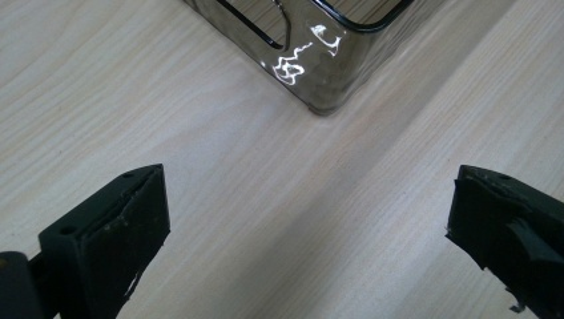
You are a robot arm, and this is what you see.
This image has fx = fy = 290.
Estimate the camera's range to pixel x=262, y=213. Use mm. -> Approximately 156 mm
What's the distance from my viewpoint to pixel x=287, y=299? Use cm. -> Approximately 14.5 cm
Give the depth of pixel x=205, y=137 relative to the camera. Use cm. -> Approximately 16.7 cm
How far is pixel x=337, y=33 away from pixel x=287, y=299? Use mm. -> Approximately 124 mm
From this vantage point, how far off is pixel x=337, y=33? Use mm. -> Approximately 103 mm
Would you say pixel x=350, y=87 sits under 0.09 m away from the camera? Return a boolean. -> False
